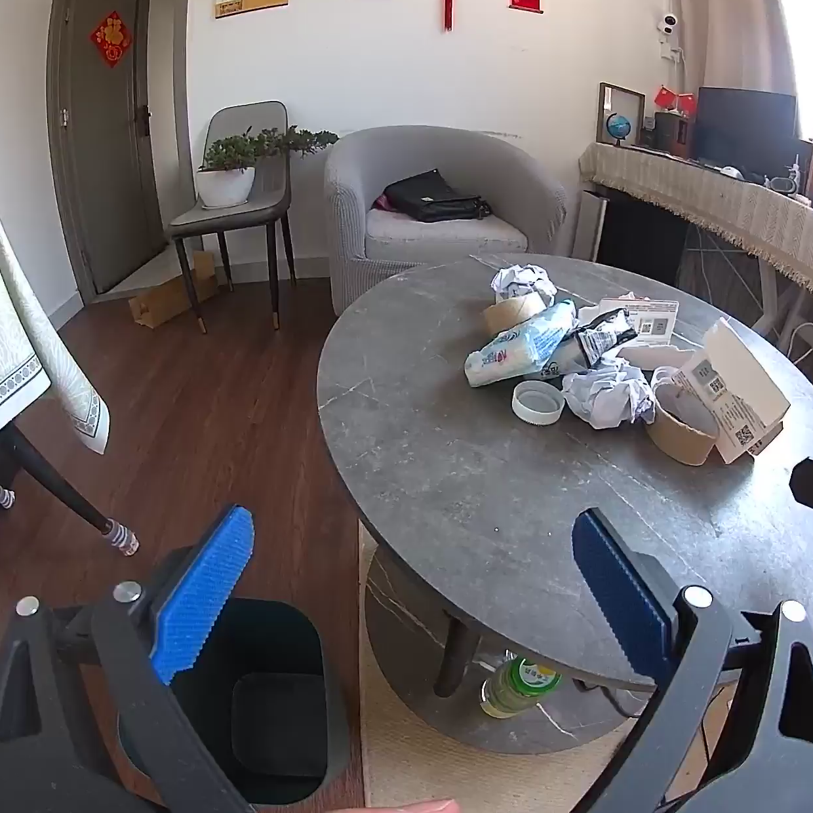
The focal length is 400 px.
Q: Were the wrist camera rolled upside down about its lens axis, would the potted plant show up to the right or left of the white lid?
A: Right.
Q: Flicking between left and right images of a stereo camera here, which would appear to jump more: the potted plant or the white lid?
A: The white lid.
Q: Which side of the photo, bottom or top, should a crop start from so that the potted plant disappears before the bottle at (x=516, y=684)?
A: Top.
Q: Suppose someone rolled the white lid directly at the potted plant. Would it head toward the right or left of the photo?
A: Left.
Q: Lowering the maximum range of a depth filter until one of the potted plant or the white lid is dropped, which goes first?
A: The potted plant.
Q: Which has less clearance from the photo's top edge, the bottle at (x=516, y=684) or the white lid?
A: The white lid.
